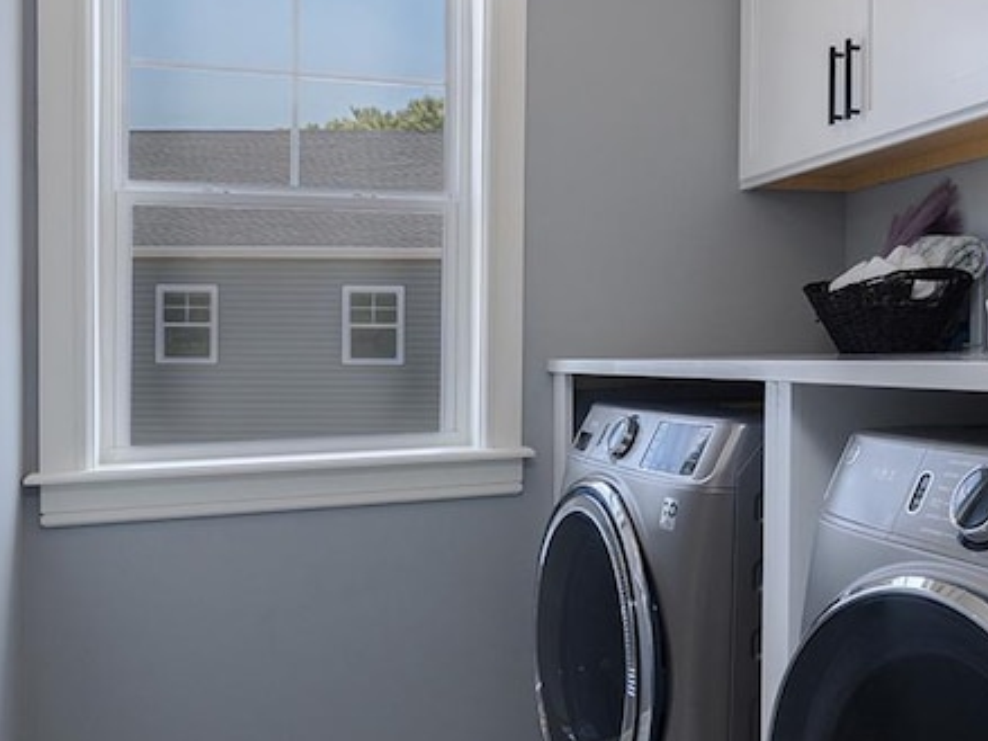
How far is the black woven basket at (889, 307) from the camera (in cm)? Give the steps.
Edge pixels: (805, 297), (974, 286)
Actual span ≈ 31.3 cm
Apparent span = √((974 − 805)² + (297 − 286)²) = 169 px
Focal length ≈ 1090 px
Distance from the camera = focal length × actual span / apparent span = 1090 × 31.3 / 169 = 201.9 cm
